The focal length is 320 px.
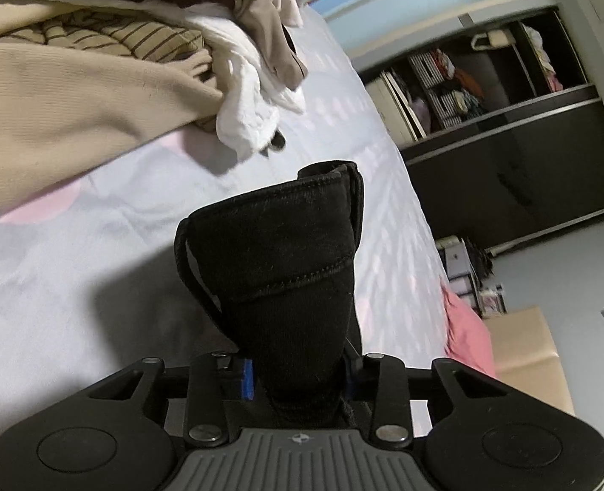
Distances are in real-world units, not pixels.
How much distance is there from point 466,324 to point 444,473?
135.1cm

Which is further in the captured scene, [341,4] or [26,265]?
[341,4]

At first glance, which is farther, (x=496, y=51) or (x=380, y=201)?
(x=496, y=51)

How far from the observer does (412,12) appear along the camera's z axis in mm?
2492

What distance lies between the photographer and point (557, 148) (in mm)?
1754

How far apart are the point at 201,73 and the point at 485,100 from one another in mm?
2796

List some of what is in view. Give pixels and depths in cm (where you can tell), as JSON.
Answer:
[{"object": "black jeans", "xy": [281, 270]}, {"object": "bed", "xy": [43, 304], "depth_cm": 12.3}]

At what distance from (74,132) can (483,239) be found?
2.65m

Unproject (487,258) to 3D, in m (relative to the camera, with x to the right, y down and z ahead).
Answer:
(1.434, 0.079, 2.162)

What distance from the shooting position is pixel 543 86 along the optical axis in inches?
67.98

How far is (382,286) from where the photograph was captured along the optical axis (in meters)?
0.58

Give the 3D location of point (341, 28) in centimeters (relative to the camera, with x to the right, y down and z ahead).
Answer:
(42.2, -231.4, 279.7)

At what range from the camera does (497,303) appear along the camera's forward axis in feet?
5.66

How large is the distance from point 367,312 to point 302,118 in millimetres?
333

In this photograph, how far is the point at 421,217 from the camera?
1384 mm

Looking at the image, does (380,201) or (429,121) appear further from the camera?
(429,121)

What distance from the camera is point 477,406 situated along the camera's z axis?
61 mm

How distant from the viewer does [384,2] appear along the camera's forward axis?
2.55m
